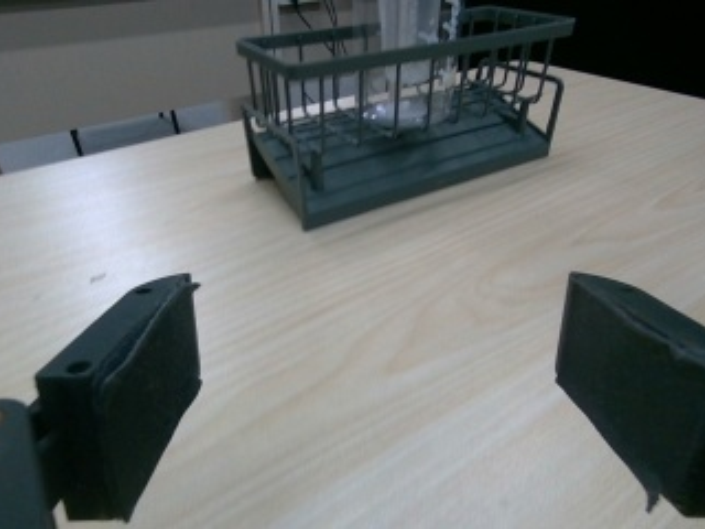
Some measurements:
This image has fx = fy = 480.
1. What is the distance between the camera and the cup, in cm? Round it.
Approximately 29 cm
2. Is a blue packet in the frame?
No
